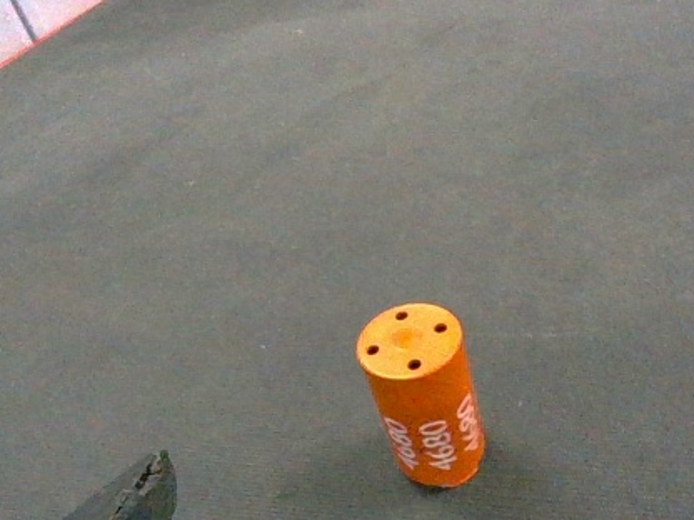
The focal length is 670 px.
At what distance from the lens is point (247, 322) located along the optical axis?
448mm

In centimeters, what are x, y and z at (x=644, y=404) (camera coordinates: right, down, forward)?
(14.6, 7.1, 31.7)

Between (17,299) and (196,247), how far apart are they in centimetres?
15.4

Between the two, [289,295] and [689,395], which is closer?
[689,395]

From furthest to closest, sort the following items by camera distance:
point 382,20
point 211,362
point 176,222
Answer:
point 382,20
point 176,222
point 211,362

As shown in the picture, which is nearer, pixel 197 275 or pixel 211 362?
pixel 211 362

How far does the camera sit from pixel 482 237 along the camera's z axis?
0.459 metres

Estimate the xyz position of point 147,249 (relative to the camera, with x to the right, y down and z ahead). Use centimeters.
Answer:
(-16.6, -0.8, 56.3)

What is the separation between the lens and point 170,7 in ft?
4.168

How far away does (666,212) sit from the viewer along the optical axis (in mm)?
432

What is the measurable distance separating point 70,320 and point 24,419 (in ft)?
0.314

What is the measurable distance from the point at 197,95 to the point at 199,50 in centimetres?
19.2

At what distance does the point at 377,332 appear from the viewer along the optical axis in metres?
0.286

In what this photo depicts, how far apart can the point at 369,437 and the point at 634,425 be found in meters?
0.131

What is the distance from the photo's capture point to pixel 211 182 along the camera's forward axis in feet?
2.078

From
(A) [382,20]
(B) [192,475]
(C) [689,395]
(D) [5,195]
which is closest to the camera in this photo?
(C) [689,395]

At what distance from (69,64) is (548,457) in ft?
3.482

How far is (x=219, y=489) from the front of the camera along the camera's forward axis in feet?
1.118

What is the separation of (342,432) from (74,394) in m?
0.195

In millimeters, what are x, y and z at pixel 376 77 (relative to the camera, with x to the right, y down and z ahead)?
(32, -199, 750)

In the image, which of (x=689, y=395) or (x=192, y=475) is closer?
(x=689, y=395)

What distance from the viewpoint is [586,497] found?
0.285 meters

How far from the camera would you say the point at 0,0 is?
129.4cm
